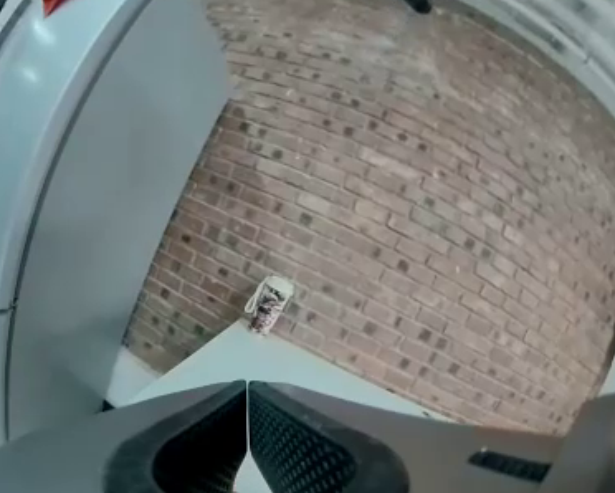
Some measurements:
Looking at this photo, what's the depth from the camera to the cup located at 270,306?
About 71cm
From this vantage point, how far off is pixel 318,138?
About 85cm
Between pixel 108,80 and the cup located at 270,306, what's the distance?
About 68cm
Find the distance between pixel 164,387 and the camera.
About 30cm
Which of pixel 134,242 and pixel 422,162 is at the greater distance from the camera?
Pixel 422,162
